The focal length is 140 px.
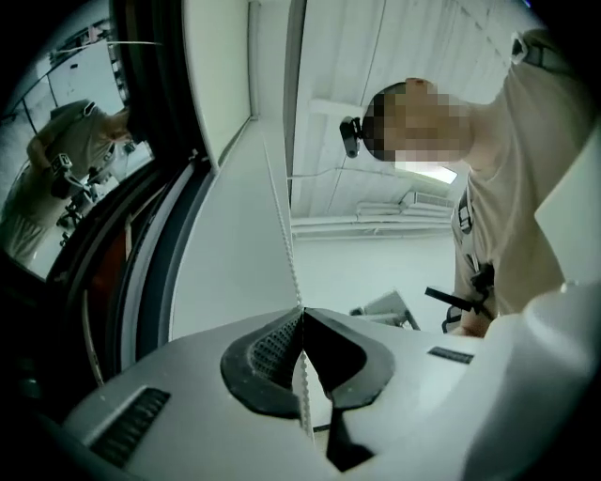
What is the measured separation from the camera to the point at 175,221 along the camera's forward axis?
0.818 ft

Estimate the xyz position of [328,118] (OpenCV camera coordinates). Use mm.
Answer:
(247, -1101, 1049)

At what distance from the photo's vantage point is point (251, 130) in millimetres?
642

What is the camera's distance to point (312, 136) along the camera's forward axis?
1180 mm

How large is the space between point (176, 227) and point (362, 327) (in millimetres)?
354

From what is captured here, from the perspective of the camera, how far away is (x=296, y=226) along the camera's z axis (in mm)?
1907

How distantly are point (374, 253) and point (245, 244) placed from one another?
2.247 m

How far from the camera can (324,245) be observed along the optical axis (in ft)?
6.969

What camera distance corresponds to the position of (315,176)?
155.9cm

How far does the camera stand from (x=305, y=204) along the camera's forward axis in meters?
1.961

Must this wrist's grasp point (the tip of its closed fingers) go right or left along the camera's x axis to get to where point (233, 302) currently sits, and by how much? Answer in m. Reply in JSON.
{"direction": "left", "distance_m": 0.123}

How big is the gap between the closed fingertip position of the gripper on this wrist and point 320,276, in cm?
181.8

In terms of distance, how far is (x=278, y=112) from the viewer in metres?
0.803

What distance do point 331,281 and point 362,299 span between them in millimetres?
494

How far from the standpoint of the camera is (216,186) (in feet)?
1.203

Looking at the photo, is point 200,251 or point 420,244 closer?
point 200,251

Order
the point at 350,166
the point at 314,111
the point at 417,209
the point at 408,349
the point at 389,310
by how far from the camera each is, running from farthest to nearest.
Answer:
the point at 417,209, the point at 350,166, the point at 314,111, the point at 389,310, the point at 408,349

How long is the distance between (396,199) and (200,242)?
2.601m

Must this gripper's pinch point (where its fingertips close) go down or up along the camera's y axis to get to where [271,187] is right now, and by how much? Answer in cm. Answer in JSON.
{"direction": "up", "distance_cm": 19.8}

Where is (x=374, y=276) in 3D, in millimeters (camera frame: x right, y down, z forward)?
(1064, 538, 1898)

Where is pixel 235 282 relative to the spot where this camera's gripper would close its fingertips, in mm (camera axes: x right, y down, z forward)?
(-126, 23, 126)

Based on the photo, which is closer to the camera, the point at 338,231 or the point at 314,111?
the point at 314,111

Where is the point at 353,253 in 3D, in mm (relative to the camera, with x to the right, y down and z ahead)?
(800, 205, 2083)

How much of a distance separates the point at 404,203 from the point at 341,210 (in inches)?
43.32

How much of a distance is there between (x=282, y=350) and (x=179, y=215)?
340 mm

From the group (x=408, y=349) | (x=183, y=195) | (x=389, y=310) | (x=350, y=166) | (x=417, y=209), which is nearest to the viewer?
(x=408, y=349)

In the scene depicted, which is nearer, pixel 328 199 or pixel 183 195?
pixel 183 195
